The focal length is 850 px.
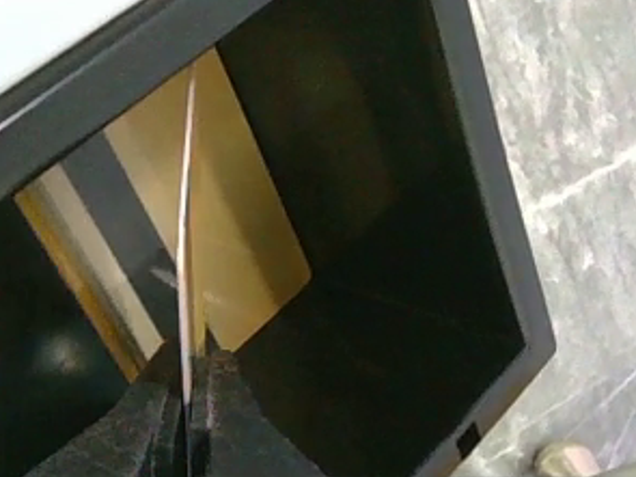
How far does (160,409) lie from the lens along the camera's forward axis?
107 mm

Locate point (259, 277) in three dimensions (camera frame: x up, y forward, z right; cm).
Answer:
(-1.0, 22.7, -1.6)

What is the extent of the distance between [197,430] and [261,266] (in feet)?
0.419

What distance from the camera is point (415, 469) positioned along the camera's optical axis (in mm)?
177

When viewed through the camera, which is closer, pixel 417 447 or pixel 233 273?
pixel 417 447

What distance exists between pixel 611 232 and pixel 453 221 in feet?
0.691

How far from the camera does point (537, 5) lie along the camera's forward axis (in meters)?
0.305

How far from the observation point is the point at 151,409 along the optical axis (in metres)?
0.107

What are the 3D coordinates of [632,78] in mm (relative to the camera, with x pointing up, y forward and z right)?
(64, 359, 126)

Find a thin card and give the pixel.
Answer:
[188,180]

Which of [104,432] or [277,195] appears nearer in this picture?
[104,432]

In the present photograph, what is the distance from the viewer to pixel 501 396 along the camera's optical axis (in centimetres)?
19.1

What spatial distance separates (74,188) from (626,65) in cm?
25.1

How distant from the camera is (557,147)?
0.331m

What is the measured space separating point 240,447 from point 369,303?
13.2cm

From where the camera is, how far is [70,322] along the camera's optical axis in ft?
0.647

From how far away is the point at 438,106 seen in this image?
0.542ft

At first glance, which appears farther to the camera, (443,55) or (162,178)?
(162,178)
